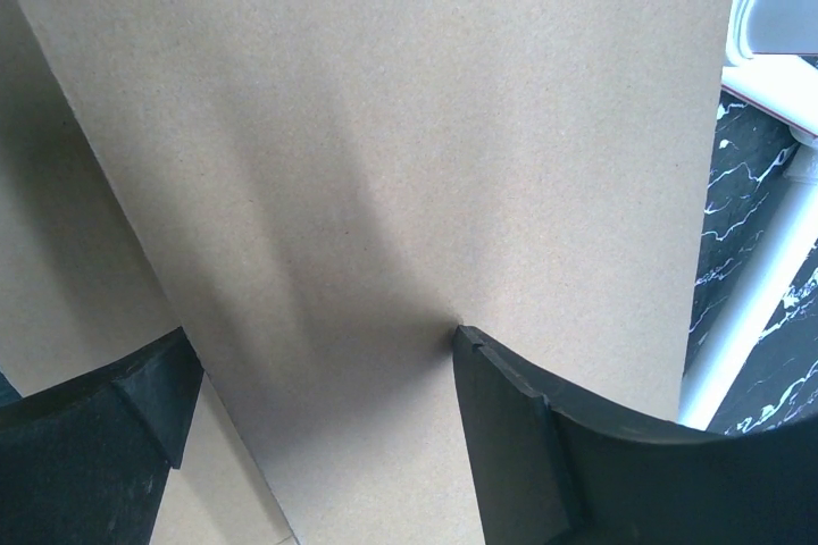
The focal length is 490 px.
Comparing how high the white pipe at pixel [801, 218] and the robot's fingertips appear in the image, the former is higher.
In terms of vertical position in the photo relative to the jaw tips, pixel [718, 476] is further down.
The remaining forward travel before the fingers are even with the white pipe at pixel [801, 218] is 128mm.
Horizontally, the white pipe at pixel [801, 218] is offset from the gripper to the right.
